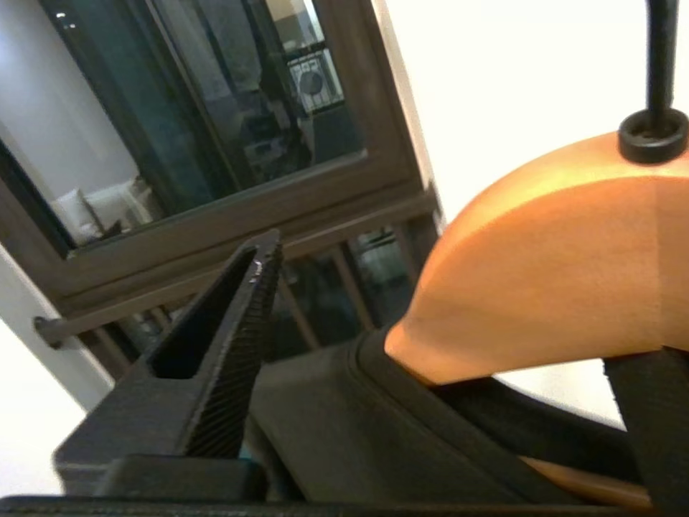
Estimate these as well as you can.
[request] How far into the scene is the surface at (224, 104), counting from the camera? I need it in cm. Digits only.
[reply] 88
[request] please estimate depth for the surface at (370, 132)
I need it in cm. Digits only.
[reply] 84
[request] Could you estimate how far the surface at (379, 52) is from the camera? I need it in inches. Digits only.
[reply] 30
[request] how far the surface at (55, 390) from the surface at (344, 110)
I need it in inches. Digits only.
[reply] 31
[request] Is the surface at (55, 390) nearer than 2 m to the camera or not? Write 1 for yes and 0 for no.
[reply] 1
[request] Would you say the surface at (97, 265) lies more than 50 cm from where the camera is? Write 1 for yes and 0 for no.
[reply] 1
